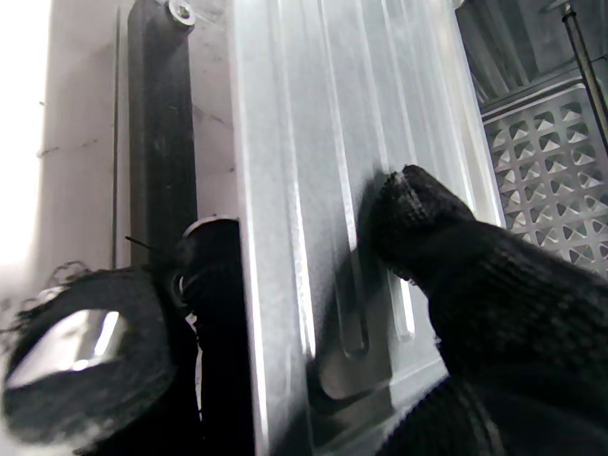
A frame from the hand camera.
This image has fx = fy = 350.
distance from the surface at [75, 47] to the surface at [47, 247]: 75 millimetres
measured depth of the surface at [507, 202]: 319 millimetres
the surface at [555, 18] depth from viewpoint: 227 millimetres
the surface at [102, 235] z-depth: 124 millimetres
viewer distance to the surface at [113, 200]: 129 millimetres
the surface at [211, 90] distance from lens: 176 millimetres
